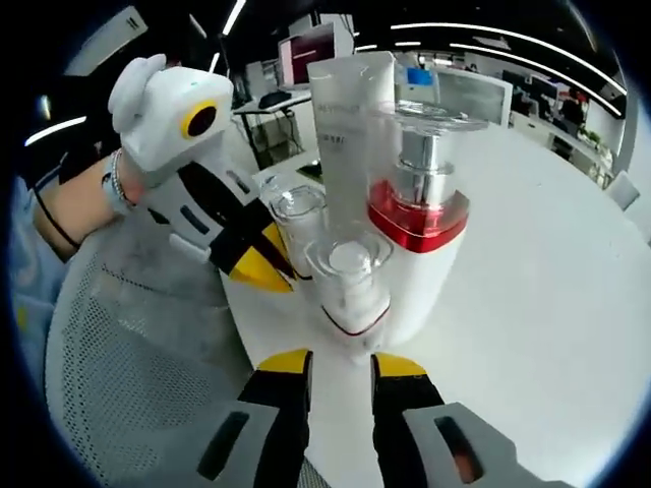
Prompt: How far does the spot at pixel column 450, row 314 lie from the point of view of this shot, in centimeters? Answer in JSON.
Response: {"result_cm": 17.3}

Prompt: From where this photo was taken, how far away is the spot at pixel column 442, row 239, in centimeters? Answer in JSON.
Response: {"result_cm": 7.4}

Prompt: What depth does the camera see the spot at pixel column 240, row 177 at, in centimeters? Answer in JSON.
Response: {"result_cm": 15.0}

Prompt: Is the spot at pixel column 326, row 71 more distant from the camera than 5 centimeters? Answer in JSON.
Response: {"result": true}

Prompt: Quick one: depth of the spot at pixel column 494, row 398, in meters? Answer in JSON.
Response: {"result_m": 0.112}

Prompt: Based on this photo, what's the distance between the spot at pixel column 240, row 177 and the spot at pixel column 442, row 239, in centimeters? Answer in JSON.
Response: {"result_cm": 15.0}

